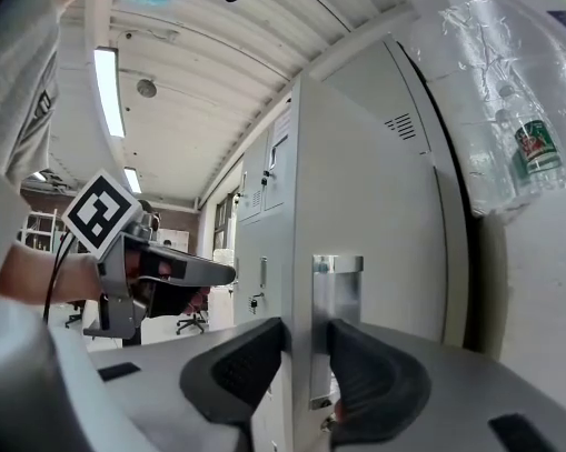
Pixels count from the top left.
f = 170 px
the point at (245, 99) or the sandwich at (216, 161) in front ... not in frame
